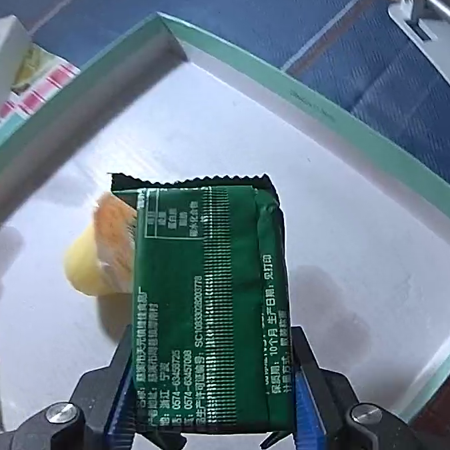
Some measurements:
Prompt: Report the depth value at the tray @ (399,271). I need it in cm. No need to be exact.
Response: around 16 cm

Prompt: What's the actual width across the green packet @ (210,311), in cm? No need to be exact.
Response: around 4 cm

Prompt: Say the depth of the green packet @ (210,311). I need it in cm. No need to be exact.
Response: around 9 cm

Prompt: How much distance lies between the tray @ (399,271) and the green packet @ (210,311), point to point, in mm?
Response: around 104 mm

